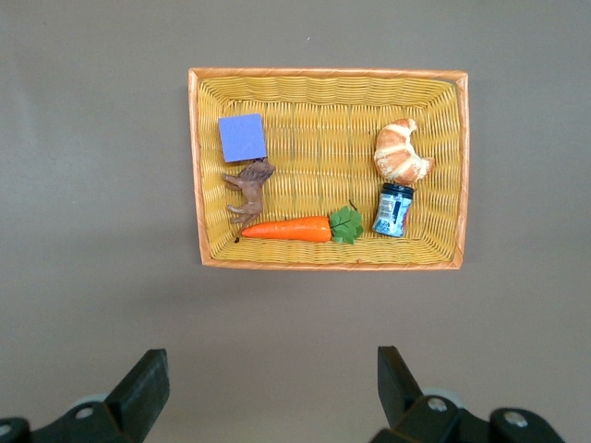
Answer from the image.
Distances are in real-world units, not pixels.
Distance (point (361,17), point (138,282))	55.3 cm.
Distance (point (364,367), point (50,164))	61.9 cm.
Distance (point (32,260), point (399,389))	66.9 cm.
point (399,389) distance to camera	11.6 cm.
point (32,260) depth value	58.8 cm.
